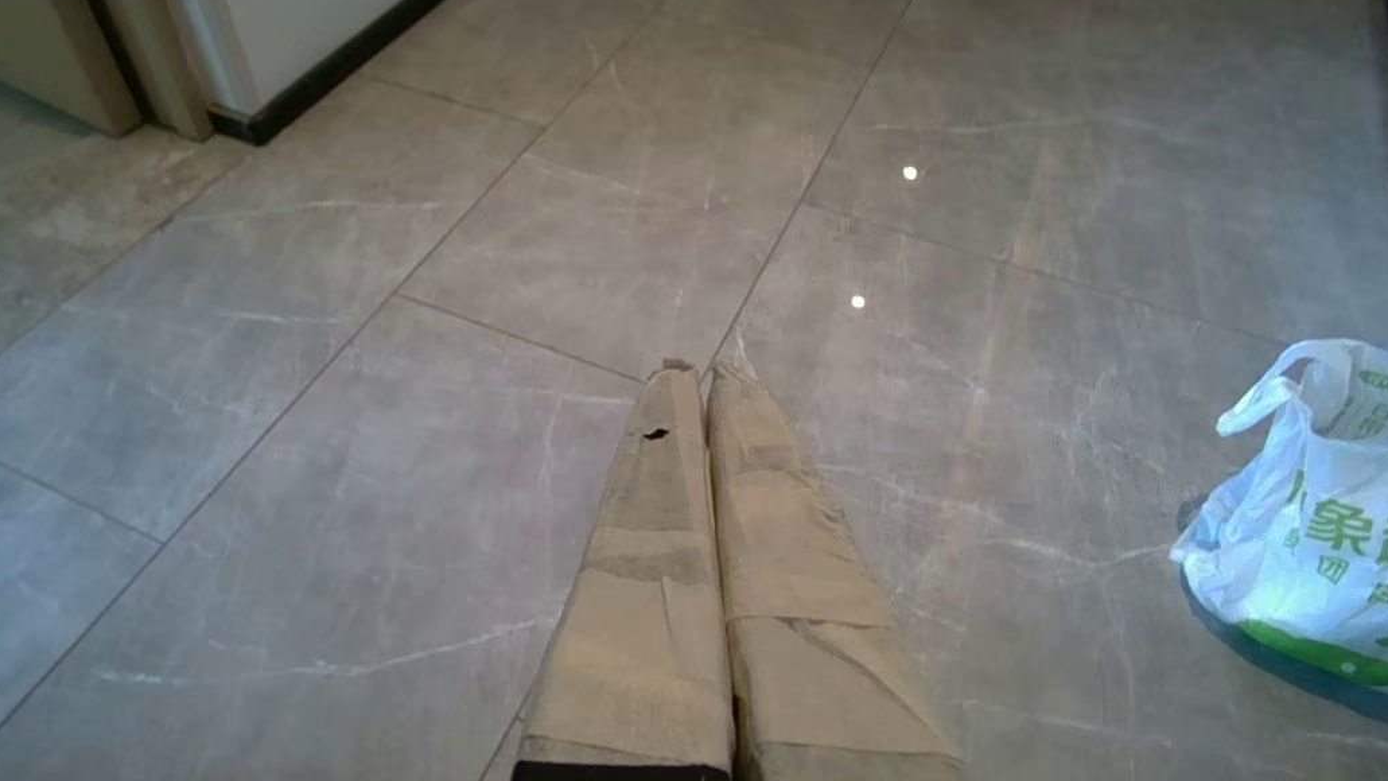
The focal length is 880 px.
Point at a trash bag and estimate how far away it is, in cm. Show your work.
Position in the image: (1326, 551)
Edges: (1325, 340), (1325, 669)
Size in pixels = 669 − 340 = 329 px
True size ≈ 29.6 cm
Depth = focal length × true size ÷ size in pixels = 880 × 29.6 ÷ 329 = 79.2 cm
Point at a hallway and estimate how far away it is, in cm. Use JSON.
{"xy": [195, 393], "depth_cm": 101.9}
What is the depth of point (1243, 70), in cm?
153.7
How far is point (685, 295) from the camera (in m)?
1.141
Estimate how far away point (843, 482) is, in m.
0.957
